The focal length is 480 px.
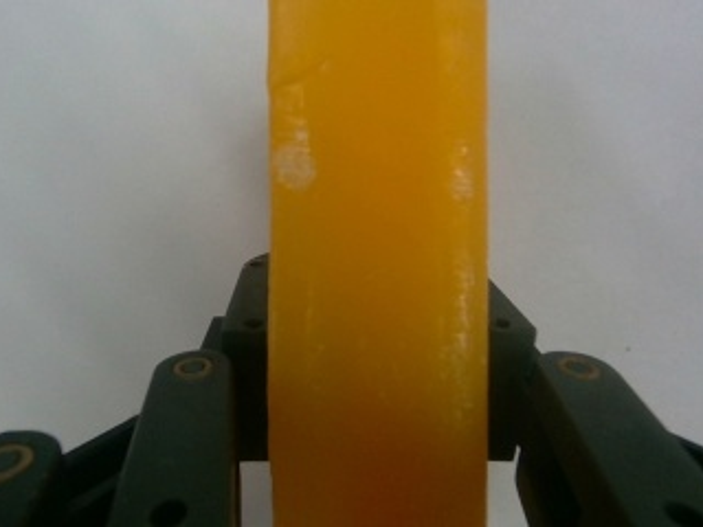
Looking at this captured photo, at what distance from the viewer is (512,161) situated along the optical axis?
0.423ft

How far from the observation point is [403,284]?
6.8cm

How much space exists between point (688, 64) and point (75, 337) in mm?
179

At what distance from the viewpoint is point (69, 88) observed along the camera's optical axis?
124mm

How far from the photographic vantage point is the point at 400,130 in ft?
0.22

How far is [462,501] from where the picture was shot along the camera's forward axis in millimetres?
70

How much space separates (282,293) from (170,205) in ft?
0.23

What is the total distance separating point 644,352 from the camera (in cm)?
13.2

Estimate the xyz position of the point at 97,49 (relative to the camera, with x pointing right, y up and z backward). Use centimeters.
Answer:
(-6.9, 5.8, -12.4)

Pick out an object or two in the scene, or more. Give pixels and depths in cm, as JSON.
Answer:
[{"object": "translucent orange rectangular soap bar", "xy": [378, 273], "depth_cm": 6.8}]

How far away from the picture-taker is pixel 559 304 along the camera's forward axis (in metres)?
0.13

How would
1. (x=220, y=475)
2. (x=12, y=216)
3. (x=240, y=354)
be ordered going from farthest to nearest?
(x=12, y=216) > (x=240, y=354) > (x=220, y=475)

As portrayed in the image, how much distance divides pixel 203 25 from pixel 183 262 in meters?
0.06

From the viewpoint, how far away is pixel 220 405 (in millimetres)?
64

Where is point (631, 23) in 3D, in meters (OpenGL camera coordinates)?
(0.072, 0.062, -0.129)

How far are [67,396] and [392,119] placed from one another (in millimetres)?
119

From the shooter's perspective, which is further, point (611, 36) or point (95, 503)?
point (611, 36)

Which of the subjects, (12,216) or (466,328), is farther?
(12,216)
